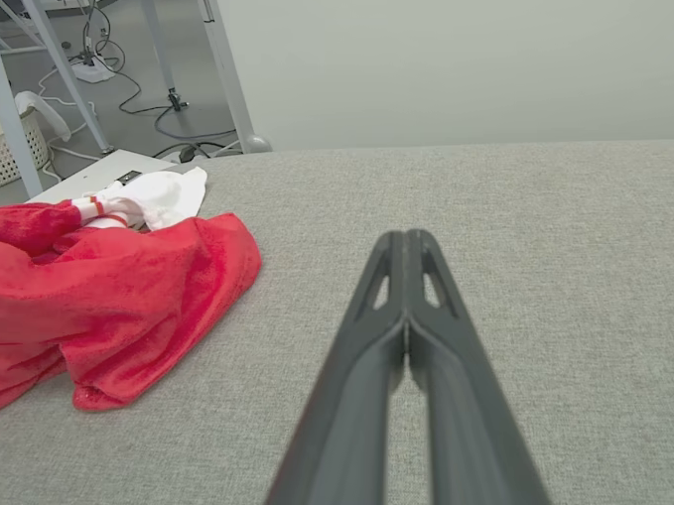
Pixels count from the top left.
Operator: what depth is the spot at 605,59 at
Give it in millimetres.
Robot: 513 mm
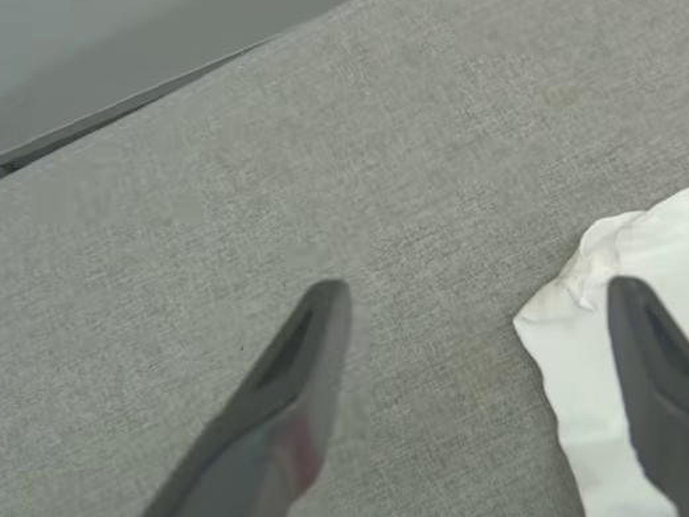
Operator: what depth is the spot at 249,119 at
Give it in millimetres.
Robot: 240 mm
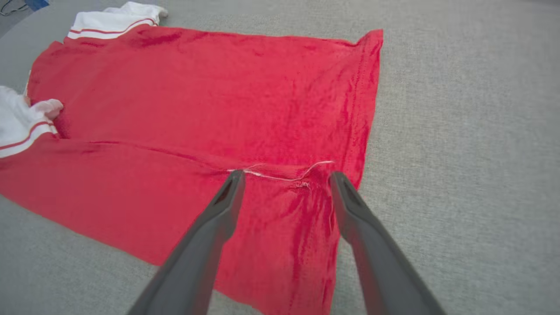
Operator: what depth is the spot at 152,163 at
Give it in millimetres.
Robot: 177 mm
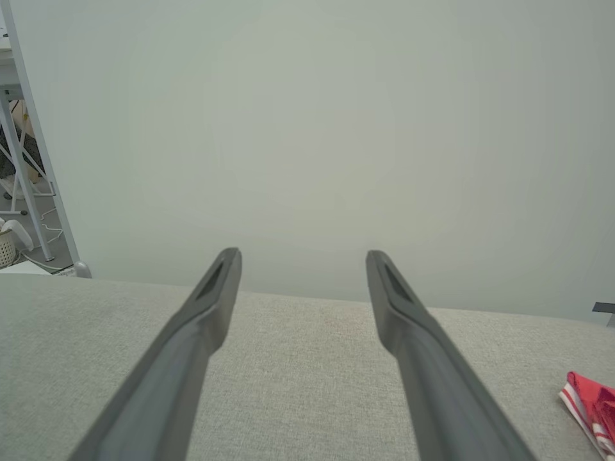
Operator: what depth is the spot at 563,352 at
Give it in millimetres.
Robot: 338 mm
